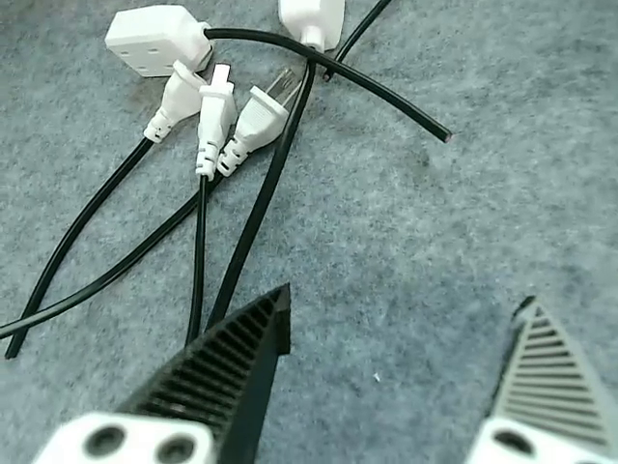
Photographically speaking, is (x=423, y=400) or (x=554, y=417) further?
(x=423, y=400)

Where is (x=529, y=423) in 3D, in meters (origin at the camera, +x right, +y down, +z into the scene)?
(0.039, 0.034, 0.077)

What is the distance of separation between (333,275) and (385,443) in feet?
0.18

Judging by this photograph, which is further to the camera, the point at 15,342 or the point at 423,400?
the point at 15,342

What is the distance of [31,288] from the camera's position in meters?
0.22

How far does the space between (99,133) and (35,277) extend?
0.08m

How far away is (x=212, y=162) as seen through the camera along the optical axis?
0.18 meters

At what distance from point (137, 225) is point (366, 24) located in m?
0.13

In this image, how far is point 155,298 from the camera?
184 millimetres

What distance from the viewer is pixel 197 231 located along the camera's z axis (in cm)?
17.9

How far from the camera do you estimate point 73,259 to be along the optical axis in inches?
8.37

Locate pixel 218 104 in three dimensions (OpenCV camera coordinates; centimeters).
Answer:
(-3.8, -5.4, 18.5)

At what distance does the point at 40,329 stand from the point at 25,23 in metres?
0.24

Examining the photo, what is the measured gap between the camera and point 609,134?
13.3cm

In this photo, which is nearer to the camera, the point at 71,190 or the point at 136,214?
the point at 136,214

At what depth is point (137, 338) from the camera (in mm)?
181

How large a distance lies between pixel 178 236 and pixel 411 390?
0.12 m

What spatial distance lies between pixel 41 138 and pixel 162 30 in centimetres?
11.7

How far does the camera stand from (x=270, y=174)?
0.17 meters

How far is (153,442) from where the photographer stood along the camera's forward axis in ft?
0.24

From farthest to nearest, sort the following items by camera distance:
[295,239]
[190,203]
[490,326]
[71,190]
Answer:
1. [71,190]
2. [190,203]
3. [295,239]
4. [490,326]

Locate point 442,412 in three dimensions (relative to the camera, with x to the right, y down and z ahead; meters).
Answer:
(0.039, 0.052, 0.127)

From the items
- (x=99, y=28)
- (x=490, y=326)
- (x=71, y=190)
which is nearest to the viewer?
(x=490, y=326)
